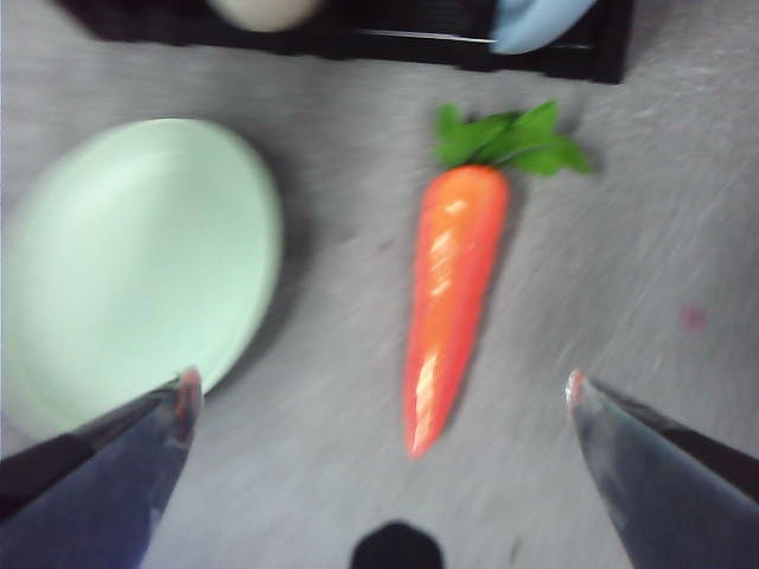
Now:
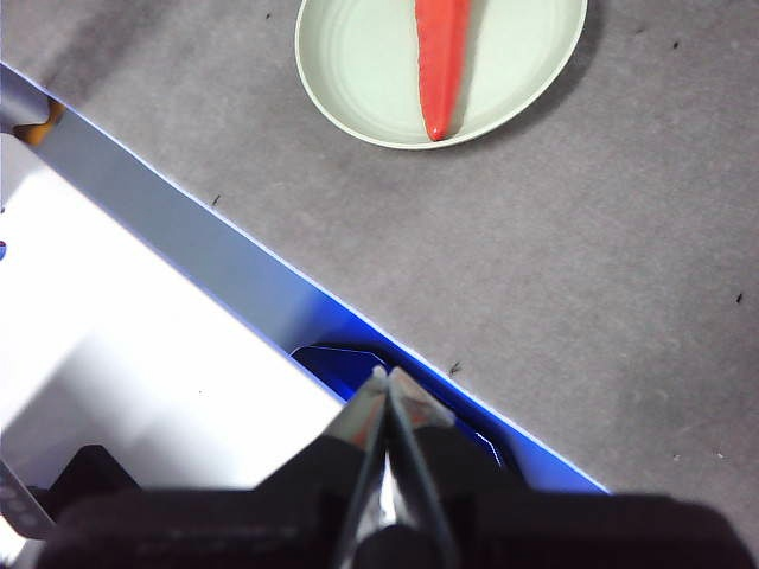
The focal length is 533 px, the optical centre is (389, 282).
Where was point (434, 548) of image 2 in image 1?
on the gripper
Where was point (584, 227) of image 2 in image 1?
[339, 488]
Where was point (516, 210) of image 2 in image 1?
[265, 483]
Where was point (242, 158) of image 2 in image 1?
out of view
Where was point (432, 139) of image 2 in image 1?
hidden
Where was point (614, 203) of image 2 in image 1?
[364, 450]
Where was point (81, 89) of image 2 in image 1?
out of view
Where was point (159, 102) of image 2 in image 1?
out of view
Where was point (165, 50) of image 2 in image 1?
out of view
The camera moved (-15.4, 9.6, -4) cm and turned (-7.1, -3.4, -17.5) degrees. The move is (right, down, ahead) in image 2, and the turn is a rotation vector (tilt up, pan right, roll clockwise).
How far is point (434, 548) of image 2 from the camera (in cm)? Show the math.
Same point in image 1: it moves with the camera, so can't triangulate
Depth ≈ 7.2 cm
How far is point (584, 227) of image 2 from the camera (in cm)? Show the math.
Same point in image 1: (339, 488)
Lens distortion: small
With the camera's turn undone = (339, 488) rotated by (7.1, 3.4, 17.5) degrees = (324, 397)
Disparity in x = 324 − 584 = -260 px
Pixels from centre = 324 − 389 = -65 px
Depth = (focal length × move right − pixels from centre × move ahead) / disparity = (533 × (-15.4) − (-65) × (-4)) / (-260) = (-8208.2 − 260) / (-260) = -8468.2 / (-260) = 32.6 cm
